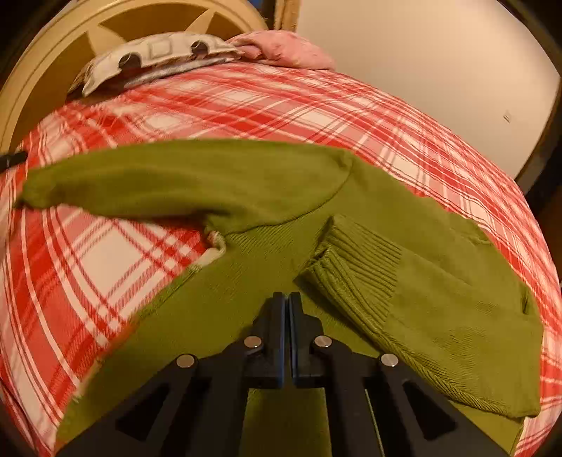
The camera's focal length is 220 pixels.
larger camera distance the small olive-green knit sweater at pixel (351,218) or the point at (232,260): The small olive-green knit sweater at pixel (351,218).
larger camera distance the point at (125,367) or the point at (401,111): The point at (401,111).
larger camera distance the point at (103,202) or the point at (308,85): The point at (308,85).
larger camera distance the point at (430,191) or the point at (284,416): The point at (430,191).
